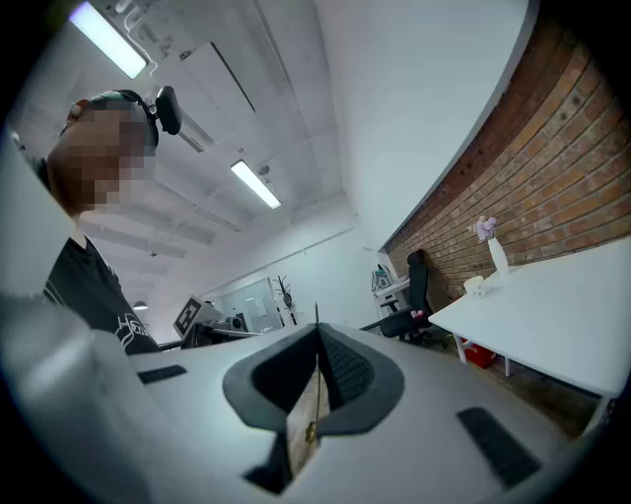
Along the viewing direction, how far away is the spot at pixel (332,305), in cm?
297.0 centimeters.
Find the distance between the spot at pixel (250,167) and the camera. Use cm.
Somewhere near 176.1 centimeters.
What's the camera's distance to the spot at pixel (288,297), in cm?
Roughly 309.5 centimeters.
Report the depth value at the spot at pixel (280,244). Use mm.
3510 millimeters.
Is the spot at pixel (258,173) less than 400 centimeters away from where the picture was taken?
yes
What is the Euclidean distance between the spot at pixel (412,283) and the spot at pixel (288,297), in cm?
Roughly 238.7 centimeters in a straight line.
